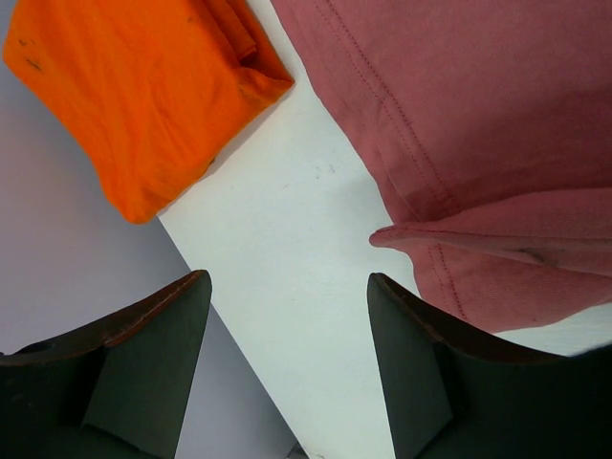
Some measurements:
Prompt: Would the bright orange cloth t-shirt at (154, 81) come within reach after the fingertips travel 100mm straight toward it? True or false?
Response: false

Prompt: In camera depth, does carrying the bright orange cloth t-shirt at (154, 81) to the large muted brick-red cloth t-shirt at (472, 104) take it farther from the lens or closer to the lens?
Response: closer

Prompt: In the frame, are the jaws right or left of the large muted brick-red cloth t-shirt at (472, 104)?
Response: left

